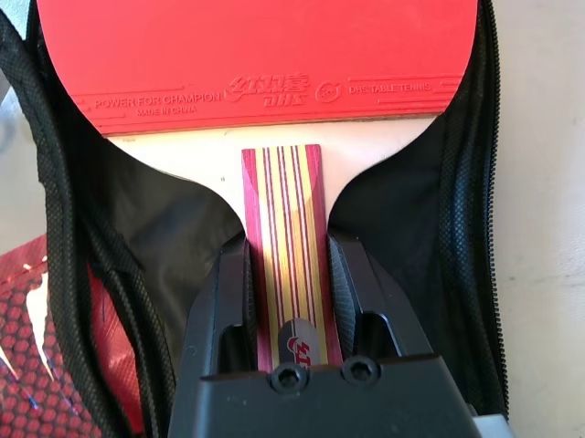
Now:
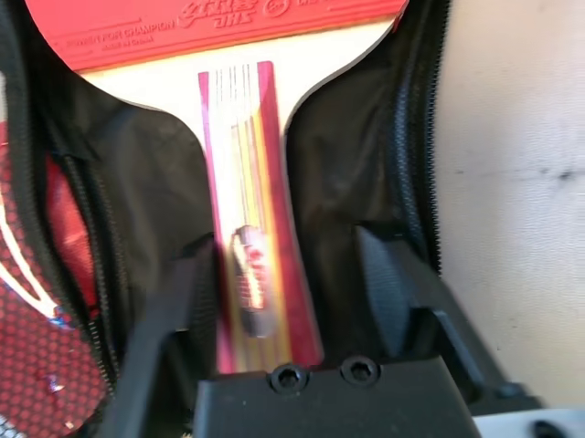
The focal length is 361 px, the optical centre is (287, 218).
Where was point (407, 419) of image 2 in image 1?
on the gripper
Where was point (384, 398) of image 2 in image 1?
on the gripper
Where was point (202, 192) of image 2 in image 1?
hidden
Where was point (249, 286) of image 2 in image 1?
hidden
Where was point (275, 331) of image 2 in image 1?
out of view
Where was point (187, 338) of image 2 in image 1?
on the gripper
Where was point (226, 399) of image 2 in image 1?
on the gripper
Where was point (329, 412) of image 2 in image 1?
on the gripper
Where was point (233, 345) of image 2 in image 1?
out of view
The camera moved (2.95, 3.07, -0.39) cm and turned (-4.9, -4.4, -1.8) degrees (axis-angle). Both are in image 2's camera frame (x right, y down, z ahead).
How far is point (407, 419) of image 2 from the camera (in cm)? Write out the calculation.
Match in image 1: it moves with the camera, so can't triangulate
Depth ≈ 5.8 cm
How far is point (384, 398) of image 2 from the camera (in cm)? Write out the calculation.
Match in image 1: it moves with the camera, so can't triangulate
Depth ≈ 6.2 cm
